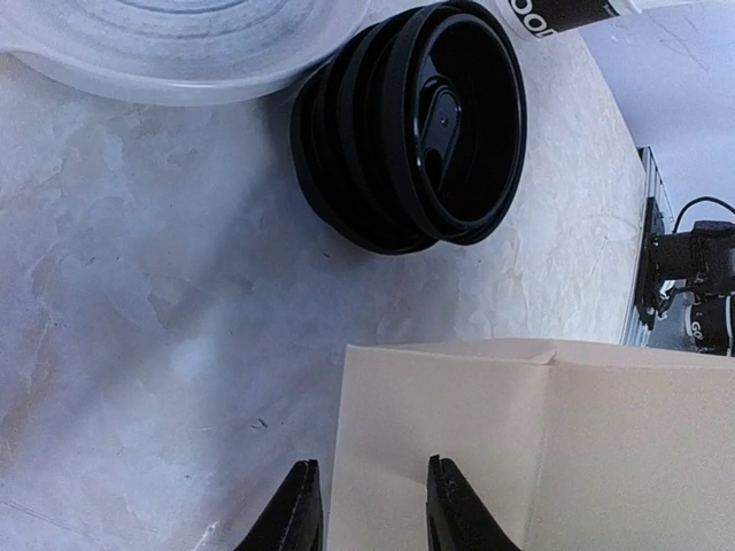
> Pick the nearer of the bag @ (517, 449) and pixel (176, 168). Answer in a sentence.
Looking at the bag @ (517, 449) and pixel (176, 168), what sits nearer the lens is the bag @ (517, 449).
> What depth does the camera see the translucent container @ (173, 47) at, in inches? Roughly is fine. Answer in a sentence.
The depth of the translucent container @ (173, 47) is 5 inches.
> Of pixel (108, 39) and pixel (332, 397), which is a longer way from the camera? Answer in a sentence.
Measured from the camera, the farther of pixel (108, 39) and pixel (332, 397) is pixel (332, 397).
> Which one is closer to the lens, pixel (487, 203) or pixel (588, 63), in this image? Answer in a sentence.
For pixel (487, 203) versus pixel (588, 63), closer to the camera is pixel (487, 203).
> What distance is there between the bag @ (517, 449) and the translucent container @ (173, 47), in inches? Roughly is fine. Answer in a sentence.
The real-world distance between the bag @ (517, 449) and the translucent container @ (173, 47) is approximately 7 inches.
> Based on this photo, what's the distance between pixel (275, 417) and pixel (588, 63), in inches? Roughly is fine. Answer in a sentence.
Pixel (275, 417) and pixel (588, 63) are 20 inches apart.
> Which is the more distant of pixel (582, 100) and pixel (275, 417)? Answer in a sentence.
In terms of distance to the camera, between pixel (582, 100) and pixel (275, 417) the larger belongs to pixel (582, 100).
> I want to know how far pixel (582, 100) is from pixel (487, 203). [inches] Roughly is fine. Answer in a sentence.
Measured in 3D, the distance from pixel (582, 100) to pixel (487, 203) is 13 inches.
